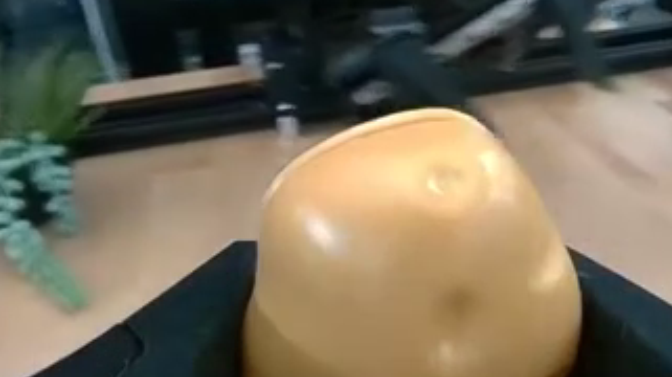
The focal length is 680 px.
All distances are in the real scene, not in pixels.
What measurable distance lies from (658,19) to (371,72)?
389 millimetres

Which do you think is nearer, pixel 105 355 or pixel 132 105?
pixel 105 355

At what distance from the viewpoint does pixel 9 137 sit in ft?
1.414

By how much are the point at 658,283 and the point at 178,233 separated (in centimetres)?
29.1

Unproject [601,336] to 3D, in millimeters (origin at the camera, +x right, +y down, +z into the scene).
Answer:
(30, 17, 77)

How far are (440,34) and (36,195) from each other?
0.277 m

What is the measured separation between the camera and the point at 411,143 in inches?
3.27

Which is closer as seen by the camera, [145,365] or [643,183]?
[145,365]

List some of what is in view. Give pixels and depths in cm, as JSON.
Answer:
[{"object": "tan potato", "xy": [415, 311], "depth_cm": 7.6}]

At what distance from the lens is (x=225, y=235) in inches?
17.43

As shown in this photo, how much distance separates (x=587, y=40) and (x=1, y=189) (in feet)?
1.186

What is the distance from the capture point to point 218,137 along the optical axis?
1.888 ft

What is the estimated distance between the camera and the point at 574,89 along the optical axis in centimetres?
60.5

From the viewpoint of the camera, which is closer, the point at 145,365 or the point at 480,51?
the point at 145,365

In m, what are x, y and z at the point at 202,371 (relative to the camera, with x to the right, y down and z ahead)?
(-0.014, 0.019, 0.070)

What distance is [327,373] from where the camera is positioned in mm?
78

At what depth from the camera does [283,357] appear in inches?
3.17

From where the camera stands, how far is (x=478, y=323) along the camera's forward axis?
77 millimetres
